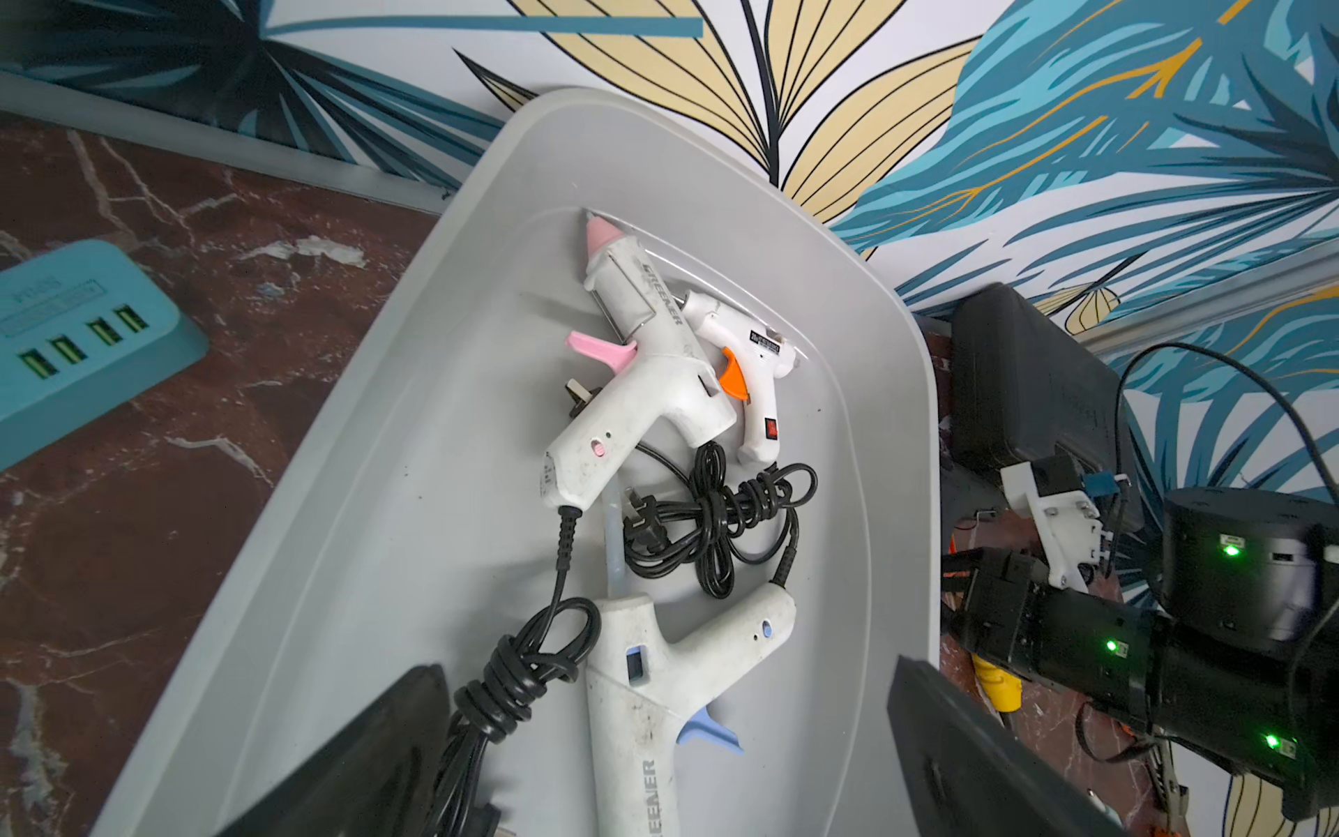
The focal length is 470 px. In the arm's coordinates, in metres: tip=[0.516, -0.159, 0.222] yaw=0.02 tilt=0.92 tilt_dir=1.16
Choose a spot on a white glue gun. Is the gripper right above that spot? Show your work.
White glue gun: pixel (653, 684)
Spot straight below the gripper: (499, 628)
Error right in the image: about 0.075 m
Error up in the image: about -0.025 m
Image right, in the arm's axes = (cos(yaw), sin(yaw)) = (cos(0.02), sin(0.02)) = (1.000, 0.020)
Image up, in the arm's axes = (-sin(yaw), cos(yaw)) = (-0.020, 1.000)
Move = error right * image right + error up * image up = 0.075 * (1.000, 0.020) + (-0.025) * (-0.020, 1.000) = (0.075, -0.024) m
New position = tip + move = (0.516, -0.159) + (0.075, -0.024) = (0.591, -0.183) m
Distance to move = sqrt(0.075^2 + (-0.024)^2) = 0.079 m
Lined up (within 0.02 m)? 0.079 >= 0.02, so no
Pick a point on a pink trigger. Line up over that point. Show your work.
Pink trigger: pixel (616, 356)
Spot straight below the gripper: (499, 628)
Error right in the image: about 0.047 m
Error up in the image: about 0.147 m
Image right, in the arm's axes = (cos(yaw), sin(yaw)) = (cos(0.02), sin(0.02)) = (1.000, 0.020)
Image up, in the arm's axes = (-sin(yaw), cos(yaw)) = (-0.020, 1.000)
Move = error right * image right + error up * image up = 0.047 * (1.000, 0.020) + 0.147 * (-0.020, 1.000) = (0.044, 0.148) m
New position = tip + move = (0.516, -0.159) + (0.044, 0.148) = (0.560, -0.011) m
Distance to move = sqrt(0.044^2 + 0.148^2) = 0.154 m
Lined up already (within 0.02 m)? 0.154 >= 0.02, so no
